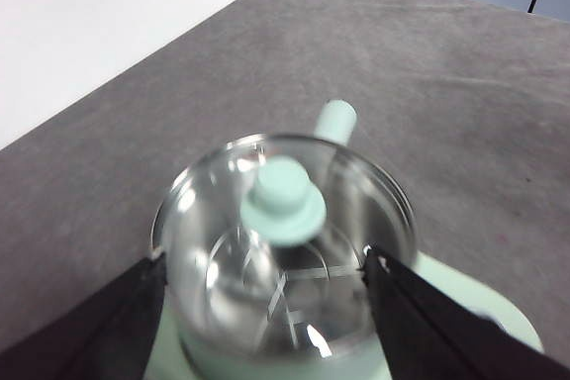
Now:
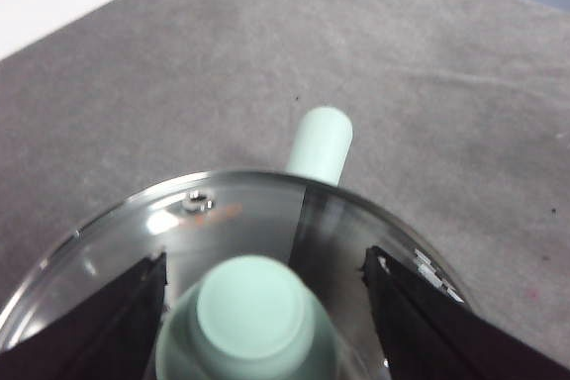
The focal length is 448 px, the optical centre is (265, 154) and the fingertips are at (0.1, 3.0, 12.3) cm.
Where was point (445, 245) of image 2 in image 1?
[437, 205]
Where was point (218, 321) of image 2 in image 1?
[267, 178]
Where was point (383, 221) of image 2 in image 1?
[365, 162]
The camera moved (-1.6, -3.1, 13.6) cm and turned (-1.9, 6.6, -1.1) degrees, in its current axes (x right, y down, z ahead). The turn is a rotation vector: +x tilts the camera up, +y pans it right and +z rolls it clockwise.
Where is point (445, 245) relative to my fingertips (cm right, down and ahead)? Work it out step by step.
Same point in image 1: (437, 205)
Lens distortion: small
Corrected for the turn = (437, 205) rotated by (1.9, -6.6, 1.1) degrees = (379, 191)
Shift in x = 379 - 445 = -66 px
Pixels from centre = 379 - 265 = 114 px
Depth = (focal length * move right - pixels from centre * move ahead) / shift = (448 * (-1.6) - 114 * 13.6) / (-66) = (-716.8 - 1550.4) / (-66) = -2267.2 / (-66) = 34.4 cm
Right of the camera = (x - centre x) * depth / focal length = (445 - 265) * 34.4 / 448 = 13.8 cm
Down from the camera = (y - centre y) * depth / focal length = (245 - 154) * 34.4 / 448 = 7.0 cm
Offset = (right, down, depth) - fingertips = (13.8, 7.0, 34.4) - (0.1, 3.0, 12.3) = (13.7, 4.0, 22.1) cm
Would closing now pinch that exact spot? no
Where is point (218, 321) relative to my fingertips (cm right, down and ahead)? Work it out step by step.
Same point in image 1: (267, 178)
Lens distortion: small
Corrected for the turn = (267, 178) rotated by (1.9, -6.6, 1.1) degrees = (215, 163)
Shift in y = 163 - 321 = -158 px
Pixels from centre = 163 - 154 = 9 px
Depth = (focal length * move down - pixels from centre * move ahead) / shift = (448 * (-3.1) - 9 * 13.6) / (-158) = (-1388.8 - 122.4) / (-158) = -1511.2 / (-158) = 9.6 cm
Right of the camera = (x - centre x) * depth / focal length = (218 - 265) * 9.6 / 448 = -1.0 cm
Down from the camera = (y - centre y) * depth / focal length = (321 - 154) * 9.6 / 448 = 3.6 cm
Offset = (right, down, depth) - fingertips = (-1.0, 3.6, 9.6) - (0.1, 3.0, 12.3) = (-1.1, 0.6, -2.7) cm
Would closing now pinch that exact spot? maybe
